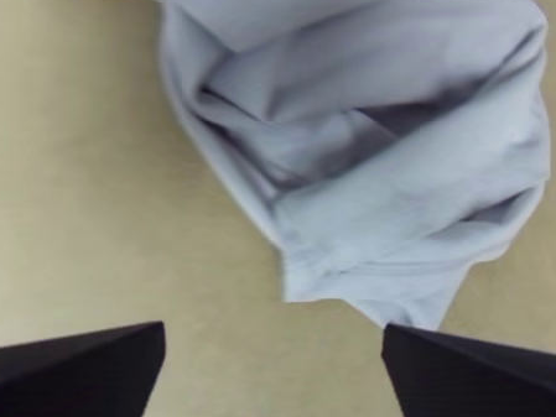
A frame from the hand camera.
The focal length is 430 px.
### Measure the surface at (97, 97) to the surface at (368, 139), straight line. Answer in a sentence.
The distance of the surface at (97, 97) from the surface at (368, 139) is about 136mm.

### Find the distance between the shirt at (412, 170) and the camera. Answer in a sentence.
From where the picture was taken, the shirt at (412, 170) is about 203mm away.

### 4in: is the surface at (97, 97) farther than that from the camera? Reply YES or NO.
YES

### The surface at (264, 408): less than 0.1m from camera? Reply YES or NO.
NO

